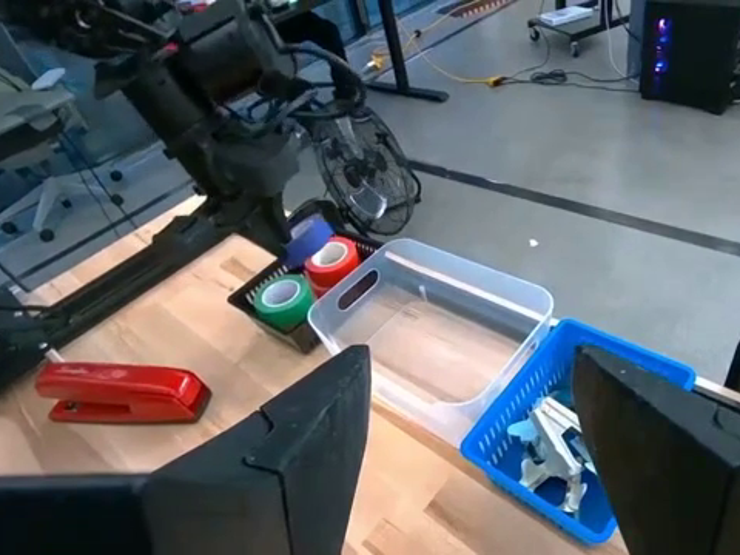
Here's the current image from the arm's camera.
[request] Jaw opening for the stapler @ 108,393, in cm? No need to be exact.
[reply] about 6 cm
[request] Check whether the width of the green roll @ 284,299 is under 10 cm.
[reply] yes
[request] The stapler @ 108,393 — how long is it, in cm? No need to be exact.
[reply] about 17 cm
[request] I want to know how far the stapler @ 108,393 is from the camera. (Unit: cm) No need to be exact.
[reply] about 49 cm
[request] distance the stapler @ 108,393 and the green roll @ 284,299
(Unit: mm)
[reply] about 191 mm
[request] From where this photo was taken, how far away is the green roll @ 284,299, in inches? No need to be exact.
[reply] about 21 in
